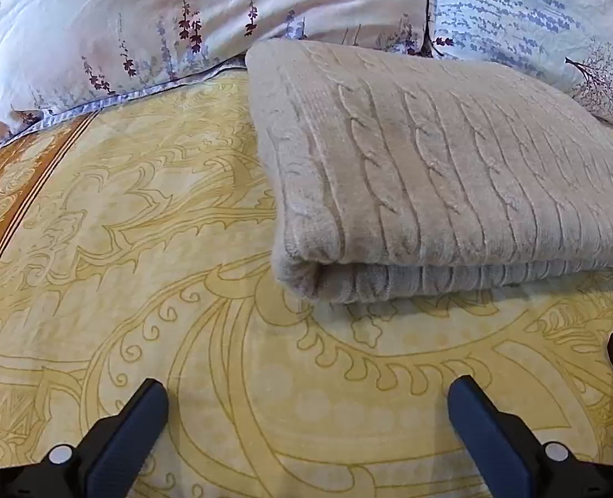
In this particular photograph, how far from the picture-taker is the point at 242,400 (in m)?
0.11

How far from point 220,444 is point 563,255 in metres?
0.16

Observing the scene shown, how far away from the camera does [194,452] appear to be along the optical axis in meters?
0.09

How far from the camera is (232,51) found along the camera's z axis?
273 millimetres

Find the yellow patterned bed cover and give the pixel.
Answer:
[210,347]

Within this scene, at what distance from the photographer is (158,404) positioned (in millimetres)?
95

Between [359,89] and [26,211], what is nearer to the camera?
[359,89]

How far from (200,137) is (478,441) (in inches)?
8.99

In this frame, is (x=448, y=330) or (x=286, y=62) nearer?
(x=448, y=330)

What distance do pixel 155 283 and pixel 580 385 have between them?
19.3 centimetres

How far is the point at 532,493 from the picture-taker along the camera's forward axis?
1.87 inches

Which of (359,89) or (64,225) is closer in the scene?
(359,89)

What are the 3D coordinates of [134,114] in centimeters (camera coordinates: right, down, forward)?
(-15.4, -12.5, 26.3)

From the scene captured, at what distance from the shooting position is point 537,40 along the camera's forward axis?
24.9 centimetres

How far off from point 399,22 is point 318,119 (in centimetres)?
24.4

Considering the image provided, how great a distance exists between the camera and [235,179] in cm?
18.4

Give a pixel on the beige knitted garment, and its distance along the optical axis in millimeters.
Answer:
(465, 177), 119 millimeters

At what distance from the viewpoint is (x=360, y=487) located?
0.283 ft

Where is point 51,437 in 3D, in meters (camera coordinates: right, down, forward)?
(-0.102, 0.070, 0.090)
